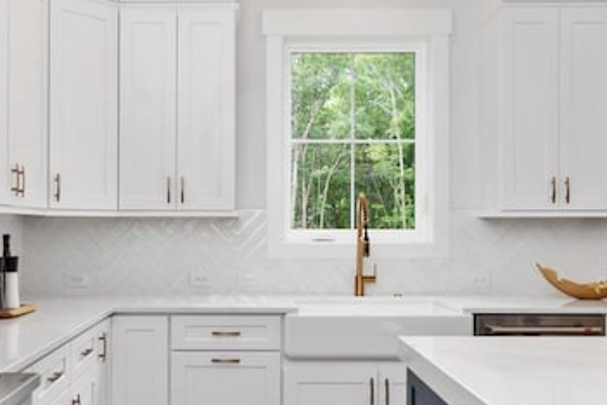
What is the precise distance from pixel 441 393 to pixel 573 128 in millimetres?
2602

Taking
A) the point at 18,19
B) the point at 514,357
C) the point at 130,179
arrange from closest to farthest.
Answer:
the point at 514,357 → the point at 18,19 → the point at 130,179

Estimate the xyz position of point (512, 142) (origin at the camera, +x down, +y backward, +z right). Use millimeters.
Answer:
(-305, -3796, 1089)

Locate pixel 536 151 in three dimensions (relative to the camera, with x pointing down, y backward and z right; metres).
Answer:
(-0.26, -3.81, 1.22)

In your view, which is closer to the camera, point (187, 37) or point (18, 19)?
point (18, 19)

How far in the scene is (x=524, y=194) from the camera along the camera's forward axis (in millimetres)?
3787

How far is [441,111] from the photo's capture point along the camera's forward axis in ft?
13.5

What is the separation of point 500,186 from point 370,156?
80cm

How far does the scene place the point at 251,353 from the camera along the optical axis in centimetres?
329

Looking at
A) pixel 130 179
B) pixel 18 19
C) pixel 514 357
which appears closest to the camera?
pixel 514 357

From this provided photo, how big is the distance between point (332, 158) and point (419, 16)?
3.06 feet

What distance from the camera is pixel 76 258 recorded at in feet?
12.5

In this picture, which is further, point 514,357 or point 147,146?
point 147,146

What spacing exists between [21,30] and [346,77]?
1.94 metres

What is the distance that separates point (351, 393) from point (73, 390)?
138cm

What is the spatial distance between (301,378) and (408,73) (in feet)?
6.45

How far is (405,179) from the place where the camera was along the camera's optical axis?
4.23 metres

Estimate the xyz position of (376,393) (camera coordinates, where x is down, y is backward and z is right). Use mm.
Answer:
(920, -3311, 347)

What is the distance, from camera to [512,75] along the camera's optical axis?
12.5ft

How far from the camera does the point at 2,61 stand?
107 inches

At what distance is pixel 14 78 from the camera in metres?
2.86

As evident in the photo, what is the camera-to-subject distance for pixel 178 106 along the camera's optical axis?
3653 millimetres

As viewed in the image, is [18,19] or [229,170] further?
[229,170]
